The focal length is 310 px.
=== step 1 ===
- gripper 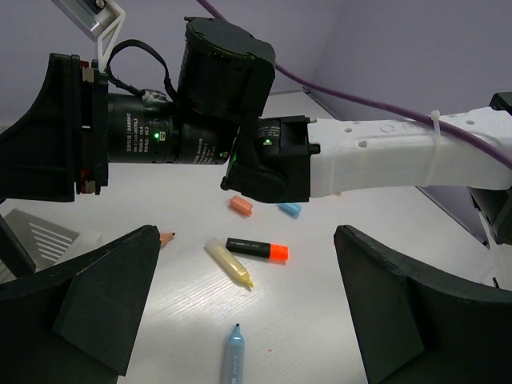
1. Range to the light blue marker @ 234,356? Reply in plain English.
The light blue marker @ 234,356 sits 0.396 m from the camera.
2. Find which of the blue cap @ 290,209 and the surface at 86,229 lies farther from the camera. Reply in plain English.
Comparing the surface at 86,229 and the blue cap @ 290,209, the more distant object is the blue cap @ 290,209.
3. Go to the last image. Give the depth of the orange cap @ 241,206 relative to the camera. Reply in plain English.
The orange cap @ 241,206 appears at a camera distance of 0.569 m.
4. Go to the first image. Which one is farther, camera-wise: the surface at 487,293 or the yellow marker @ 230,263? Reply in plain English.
Comparing how far the surface at 487,293 and the yellow marker @ 230,263 are from the camera, the farther is the yellow marker @ 230,263.
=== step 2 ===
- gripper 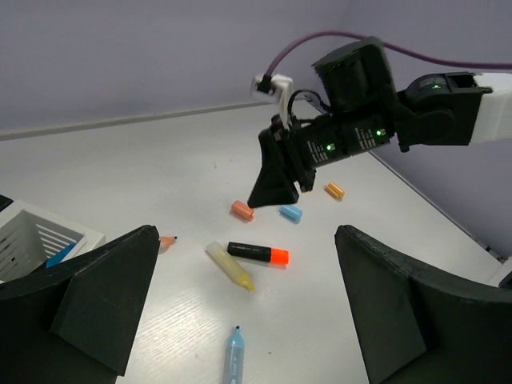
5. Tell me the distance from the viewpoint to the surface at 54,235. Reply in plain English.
The estimated depth of the surface at 54,235 from the camera is 0.350 m.
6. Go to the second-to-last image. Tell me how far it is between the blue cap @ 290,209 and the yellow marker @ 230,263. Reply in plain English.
The blue cap @ 290,209 and the yellow marker @ 230,263 sit about 0.176 m from each other.
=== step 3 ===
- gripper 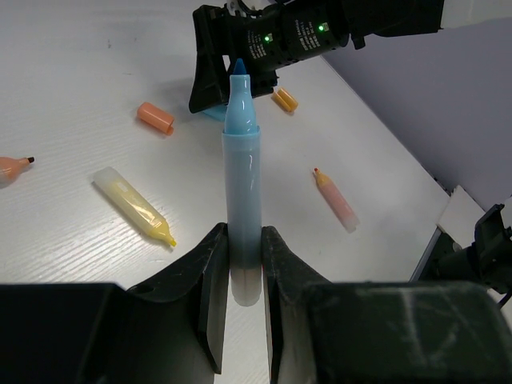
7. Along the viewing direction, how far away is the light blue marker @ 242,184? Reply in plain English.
In camera coordinates, the light blue marker @ 242,184 has a depth of 0.117 m.
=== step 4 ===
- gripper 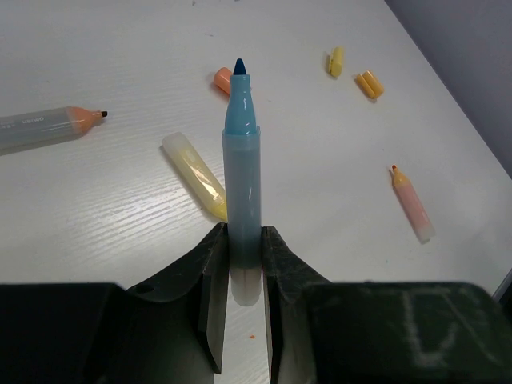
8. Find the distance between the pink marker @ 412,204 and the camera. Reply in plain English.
The pink marker @ 412,204 has a depth from the camera of 0.398 m.
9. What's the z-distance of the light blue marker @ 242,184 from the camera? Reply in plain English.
In this image, the depth of the light blue marker @ 242,184 is roughly 0.117 m.
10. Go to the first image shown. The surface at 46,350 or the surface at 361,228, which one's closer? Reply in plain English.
The surface at 361,228 and the surface at 46,350 differ in depth, and the closer of them is the surface at 46,350.
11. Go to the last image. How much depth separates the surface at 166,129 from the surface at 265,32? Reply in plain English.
How much farther the surface at 265,32 is than the surface at 166,129 from the camera: 0.127 m.
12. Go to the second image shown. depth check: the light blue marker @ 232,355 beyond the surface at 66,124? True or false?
false
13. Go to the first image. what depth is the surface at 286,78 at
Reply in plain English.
The surface at 286,78 has a depth from the camera of 0.965 m.
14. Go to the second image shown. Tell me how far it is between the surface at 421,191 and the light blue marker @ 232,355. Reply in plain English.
The actual distance between the surface at 421,191 and the light blue marker @ 232,355 is close to 0.700 m.
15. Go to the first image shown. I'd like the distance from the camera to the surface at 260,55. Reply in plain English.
The range from the camera to the surface at 260,55 is 0.221 m.
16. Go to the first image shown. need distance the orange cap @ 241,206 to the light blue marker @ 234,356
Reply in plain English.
Straight-line distance, the orange cap @ 241,206 to the light blue marker @ 234,356: 0.254 m.
